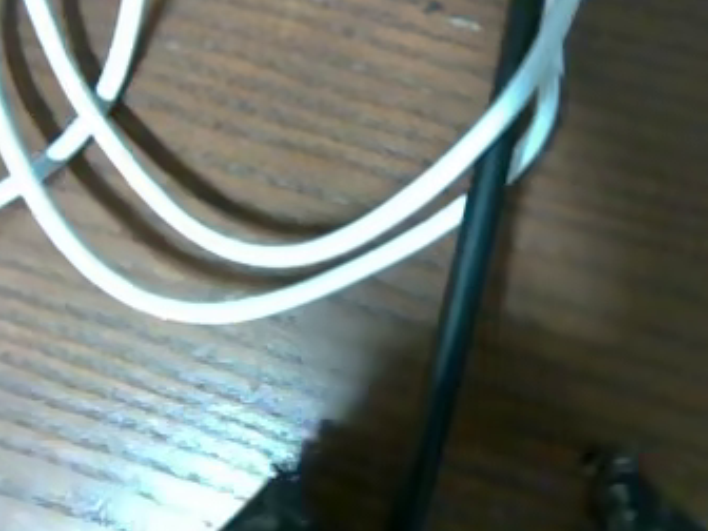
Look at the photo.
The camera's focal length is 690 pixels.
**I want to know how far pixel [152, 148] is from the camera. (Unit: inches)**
4.3 inches.

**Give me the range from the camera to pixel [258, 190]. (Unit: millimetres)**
106 millimetres.

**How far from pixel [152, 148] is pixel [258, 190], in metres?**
0.018 metres.

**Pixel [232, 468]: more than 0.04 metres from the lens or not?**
Yep.

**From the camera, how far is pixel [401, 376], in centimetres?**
10.0 centimetres.

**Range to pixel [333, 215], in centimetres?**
10.4 centimetres.

